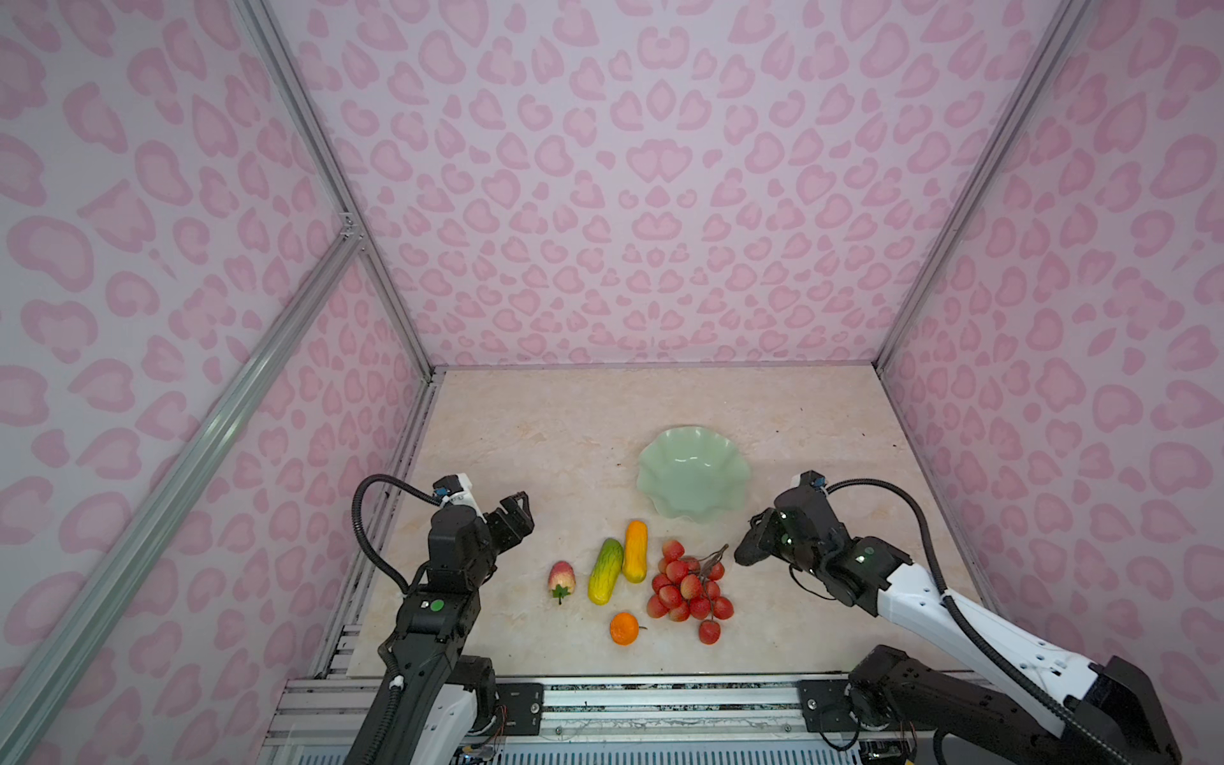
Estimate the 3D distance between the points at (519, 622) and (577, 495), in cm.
26.8
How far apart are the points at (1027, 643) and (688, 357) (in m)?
0.903
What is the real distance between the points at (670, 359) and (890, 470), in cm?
57.6
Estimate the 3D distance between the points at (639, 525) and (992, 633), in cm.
56.2
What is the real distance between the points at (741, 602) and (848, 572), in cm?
32.2
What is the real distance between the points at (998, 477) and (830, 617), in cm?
42.4
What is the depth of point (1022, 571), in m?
0.844
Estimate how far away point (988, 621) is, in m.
0.484
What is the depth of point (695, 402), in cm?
116.4
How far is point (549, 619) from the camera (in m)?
0.844
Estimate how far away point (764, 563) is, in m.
0.821
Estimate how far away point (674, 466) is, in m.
1.022
